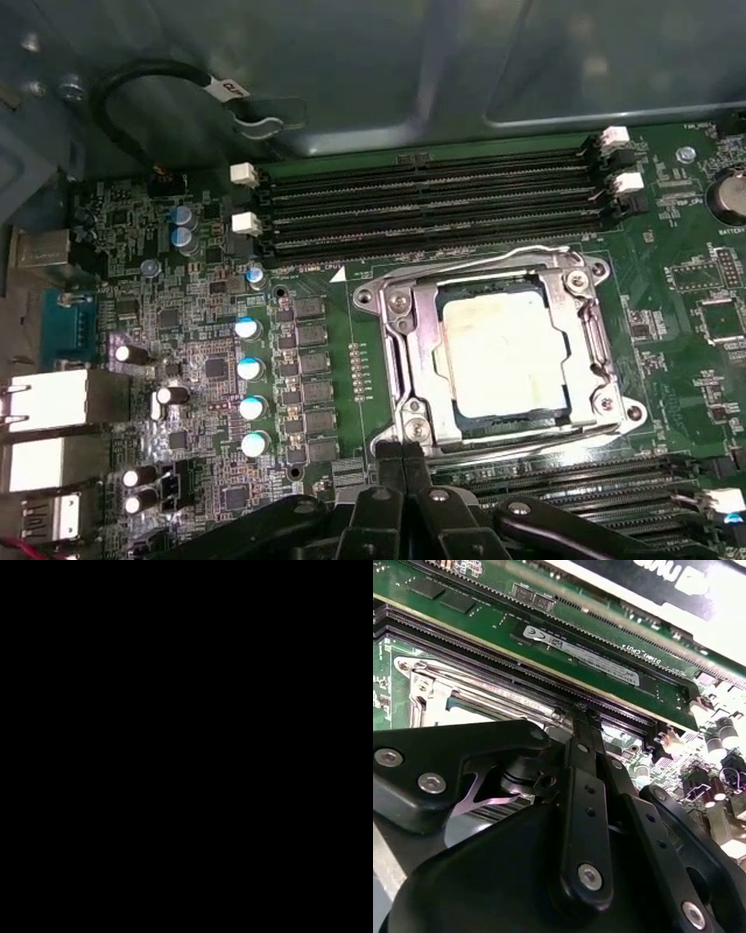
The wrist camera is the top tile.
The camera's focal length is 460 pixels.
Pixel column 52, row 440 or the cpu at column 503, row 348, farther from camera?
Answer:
The cpu at column 503, row 348 sits farther back.
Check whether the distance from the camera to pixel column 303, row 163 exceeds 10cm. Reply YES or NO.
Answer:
YES.
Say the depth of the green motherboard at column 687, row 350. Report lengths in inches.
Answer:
Close to 7.0in.
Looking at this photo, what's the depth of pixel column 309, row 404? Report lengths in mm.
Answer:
Looks like 166mm.
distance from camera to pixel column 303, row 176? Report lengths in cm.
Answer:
Approximately 18.8cm.
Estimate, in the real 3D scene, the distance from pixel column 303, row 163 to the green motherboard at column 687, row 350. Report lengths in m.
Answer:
Roughly 0.169m.
